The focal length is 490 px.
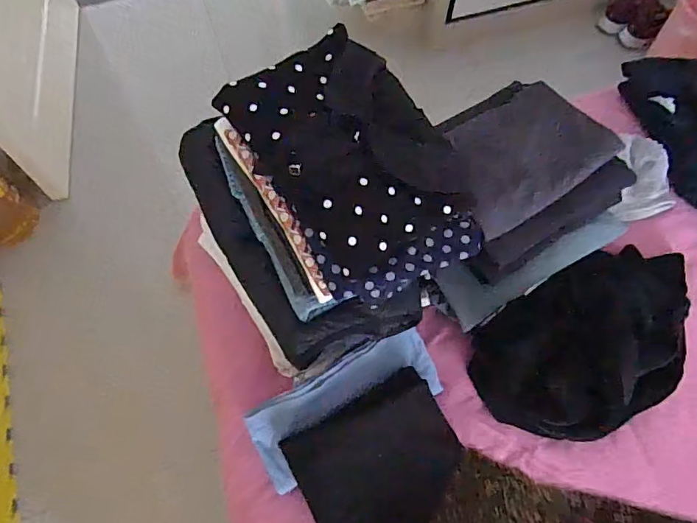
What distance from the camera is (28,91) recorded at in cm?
128.2

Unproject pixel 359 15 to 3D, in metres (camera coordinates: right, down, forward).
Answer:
(0.034, -0.786, 1.565)

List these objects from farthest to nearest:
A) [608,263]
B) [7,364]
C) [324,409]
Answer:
1. [7,364]
2. [608,263]
3. [324,409]

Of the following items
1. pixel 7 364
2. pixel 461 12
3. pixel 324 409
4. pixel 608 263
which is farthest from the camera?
pixel 461 12

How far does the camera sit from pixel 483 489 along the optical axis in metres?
0.289

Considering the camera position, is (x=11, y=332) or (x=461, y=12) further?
(x=461, y=12)

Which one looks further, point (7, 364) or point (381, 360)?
point (7, 364)

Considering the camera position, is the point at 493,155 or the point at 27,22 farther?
the point at 27,22

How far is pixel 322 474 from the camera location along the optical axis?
63.1 cm

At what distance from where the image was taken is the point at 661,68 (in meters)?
0.936

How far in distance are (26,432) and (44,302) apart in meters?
0.314

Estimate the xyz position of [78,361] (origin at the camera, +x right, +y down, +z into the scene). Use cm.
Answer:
(-69.8, 25.8, 126.8)

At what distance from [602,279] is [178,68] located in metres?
1.564

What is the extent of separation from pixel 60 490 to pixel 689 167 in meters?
1.502

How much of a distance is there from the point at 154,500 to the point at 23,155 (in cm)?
96.3

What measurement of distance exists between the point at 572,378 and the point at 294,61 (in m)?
0.500

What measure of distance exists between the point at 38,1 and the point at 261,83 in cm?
122.3

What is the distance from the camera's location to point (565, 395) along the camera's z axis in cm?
59.5

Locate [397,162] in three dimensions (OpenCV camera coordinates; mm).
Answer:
(52, -105, 518)

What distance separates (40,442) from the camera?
46.16 inches

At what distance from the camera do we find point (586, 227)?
741 millimetres

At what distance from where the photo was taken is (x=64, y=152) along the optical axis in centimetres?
144.3

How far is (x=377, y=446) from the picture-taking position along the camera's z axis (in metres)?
0.631
